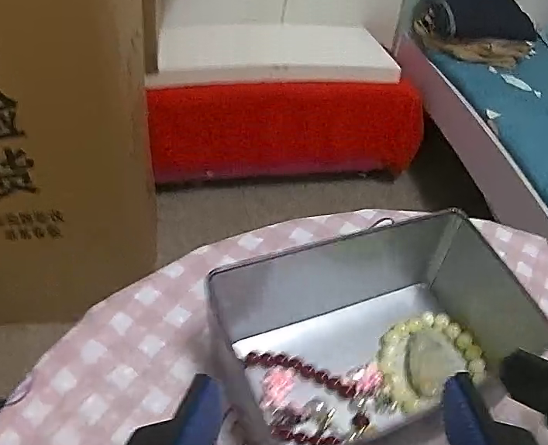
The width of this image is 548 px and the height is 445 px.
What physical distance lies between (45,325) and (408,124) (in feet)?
3.672

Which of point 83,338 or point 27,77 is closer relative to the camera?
point 83,338

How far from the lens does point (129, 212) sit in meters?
0.902

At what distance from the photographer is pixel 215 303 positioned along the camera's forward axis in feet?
0.654

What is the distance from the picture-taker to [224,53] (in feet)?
4.037

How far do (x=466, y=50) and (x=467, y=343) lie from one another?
120.9 centimetres

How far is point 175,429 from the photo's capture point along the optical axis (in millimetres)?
91

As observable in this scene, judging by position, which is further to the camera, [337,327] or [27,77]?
[27,77]

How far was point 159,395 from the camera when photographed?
23.7 centimetres

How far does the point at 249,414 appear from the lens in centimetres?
19.3

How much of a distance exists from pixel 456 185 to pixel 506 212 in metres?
0.545

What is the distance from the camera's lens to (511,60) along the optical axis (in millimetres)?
1266

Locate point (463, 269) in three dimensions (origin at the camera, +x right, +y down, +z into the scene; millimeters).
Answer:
(107, 26, 258)

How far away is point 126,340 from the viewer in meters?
0.259

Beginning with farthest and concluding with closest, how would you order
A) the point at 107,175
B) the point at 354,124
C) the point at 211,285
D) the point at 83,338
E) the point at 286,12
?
the point at 286,12 → the point at 354,124 → the point at 107,175 → the point at 83,338 → the point at 211,285

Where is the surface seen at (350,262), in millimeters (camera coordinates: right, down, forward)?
(40, 21, 248)

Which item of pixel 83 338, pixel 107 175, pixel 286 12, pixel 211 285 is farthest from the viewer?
pixel 286 12

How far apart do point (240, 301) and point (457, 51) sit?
126.5 cm

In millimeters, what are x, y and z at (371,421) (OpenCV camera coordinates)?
(49, 102, 229)

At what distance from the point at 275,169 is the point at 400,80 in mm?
438

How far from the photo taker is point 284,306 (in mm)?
253

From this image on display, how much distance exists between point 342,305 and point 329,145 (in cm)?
110.5
